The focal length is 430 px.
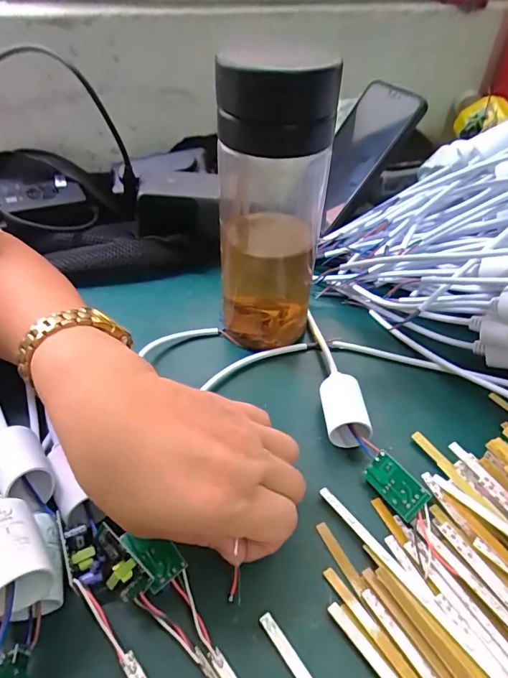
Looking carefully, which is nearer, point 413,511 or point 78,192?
point 413,511

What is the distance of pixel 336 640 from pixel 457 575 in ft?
0.240

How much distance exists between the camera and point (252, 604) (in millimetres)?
222

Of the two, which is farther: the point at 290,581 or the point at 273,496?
the point at 290,581

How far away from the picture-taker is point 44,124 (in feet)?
1.472

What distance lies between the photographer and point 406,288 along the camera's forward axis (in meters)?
0.389

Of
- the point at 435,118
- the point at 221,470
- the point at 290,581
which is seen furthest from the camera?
the point at 435,118

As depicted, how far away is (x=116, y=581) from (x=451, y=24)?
66.0 cm

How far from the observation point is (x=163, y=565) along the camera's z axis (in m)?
0.223

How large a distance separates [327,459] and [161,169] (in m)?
0.325

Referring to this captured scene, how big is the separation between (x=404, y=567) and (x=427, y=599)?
0.69 inches

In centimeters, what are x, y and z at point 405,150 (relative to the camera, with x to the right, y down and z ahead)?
(17.8, -22.2, 51.0)

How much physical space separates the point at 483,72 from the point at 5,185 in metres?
0.626

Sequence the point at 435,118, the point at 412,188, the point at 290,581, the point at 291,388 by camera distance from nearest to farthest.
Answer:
1. the point at 290,581
2. the point at 291,388
3. the point at 412,188
4. the point at 435,118

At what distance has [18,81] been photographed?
41.0 centimetres

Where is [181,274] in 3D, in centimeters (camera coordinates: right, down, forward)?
(-7.1, -6.4, 42.4)

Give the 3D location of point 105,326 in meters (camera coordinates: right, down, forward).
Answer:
(-0.083, -0.007, 0.243)

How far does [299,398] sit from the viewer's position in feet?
1.068

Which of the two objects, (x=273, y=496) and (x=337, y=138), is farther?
(x=337, y=138)

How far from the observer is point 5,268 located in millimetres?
286

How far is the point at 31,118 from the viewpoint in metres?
0.439

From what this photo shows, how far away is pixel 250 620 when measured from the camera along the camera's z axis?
8.56 inches

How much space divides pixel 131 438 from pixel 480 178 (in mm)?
329
